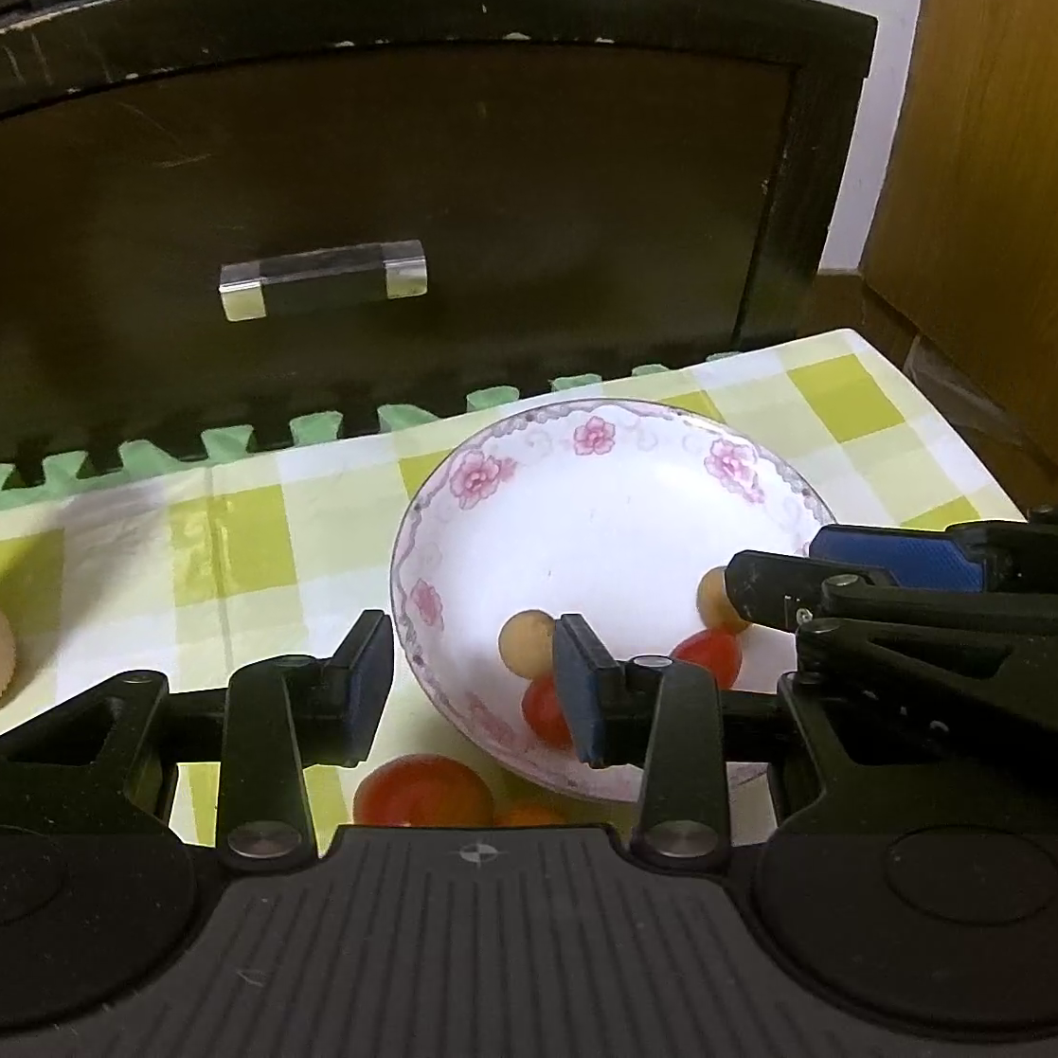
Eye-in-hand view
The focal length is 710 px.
In the real world, the longest dimension of the metal handle is about 4 in.
The metal handle is at a depth of 11 in.
The depth of the red cherry tomato at (419, 790) is 8 in.
The actual distance between the small red tomato at (534, 709) and the metal handle at (308, 281) is close to 8 in.
